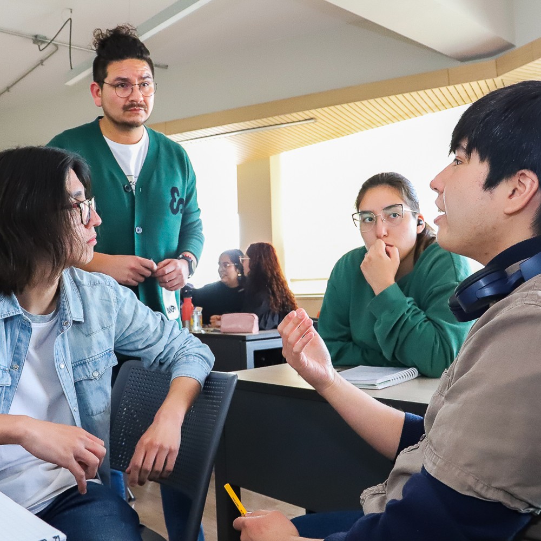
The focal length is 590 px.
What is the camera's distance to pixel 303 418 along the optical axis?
142 cm

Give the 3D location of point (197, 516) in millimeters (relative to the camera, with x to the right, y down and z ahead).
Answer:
(-137, 459, 1095)

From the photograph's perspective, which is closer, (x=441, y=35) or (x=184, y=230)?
(x=184, y=230)

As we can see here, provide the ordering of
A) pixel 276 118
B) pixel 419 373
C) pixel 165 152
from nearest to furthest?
pixel 419 373, pixel 165 152, pixel 276 118

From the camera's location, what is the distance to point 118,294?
1.41m

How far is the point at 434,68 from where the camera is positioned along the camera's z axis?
5.18 metres

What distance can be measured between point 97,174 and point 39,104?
22.1 ft

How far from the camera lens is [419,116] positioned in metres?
5.89

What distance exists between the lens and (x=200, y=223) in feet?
6.90

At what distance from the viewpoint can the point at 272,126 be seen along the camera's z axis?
6078 millimetres

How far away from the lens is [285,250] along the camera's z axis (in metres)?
7.41

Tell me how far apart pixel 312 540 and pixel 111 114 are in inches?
59.2

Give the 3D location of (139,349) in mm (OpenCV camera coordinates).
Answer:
(-314, 188, 1405)

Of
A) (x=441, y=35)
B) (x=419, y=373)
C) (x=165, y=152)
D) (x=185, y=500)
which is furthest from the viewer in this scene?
(x=441, y=35)

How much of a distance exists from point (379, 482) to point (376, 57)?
195 inches

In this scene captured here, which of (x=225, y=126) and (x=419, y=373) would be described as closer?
(x=419, y=373)

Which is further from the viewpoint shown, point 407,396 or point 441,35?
point 441,35

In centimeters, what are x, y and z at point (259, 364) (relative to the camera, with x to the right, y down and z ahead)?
(-7, 63, 394)

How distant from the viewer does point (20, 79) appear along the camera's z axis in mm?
7000

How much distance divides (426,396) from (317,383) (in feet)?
0.99

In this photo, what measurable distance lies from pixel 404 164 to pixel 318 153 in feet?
4.36

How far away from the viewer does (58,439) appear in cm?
98

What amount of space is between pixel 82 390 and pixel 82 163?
0.52 m
